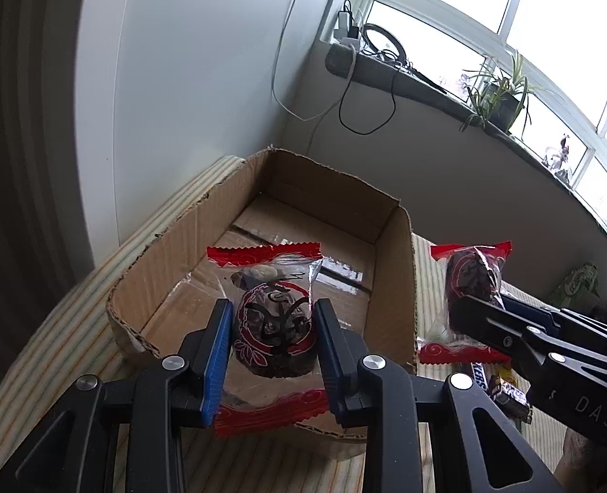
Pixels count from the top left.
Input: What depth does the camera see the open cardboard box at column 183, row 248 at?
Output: 195 mm.
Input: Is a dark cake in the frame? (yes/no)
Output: Yes.
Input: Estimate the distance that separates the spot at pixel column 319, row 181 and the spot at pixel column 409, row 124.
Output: 469 mm.
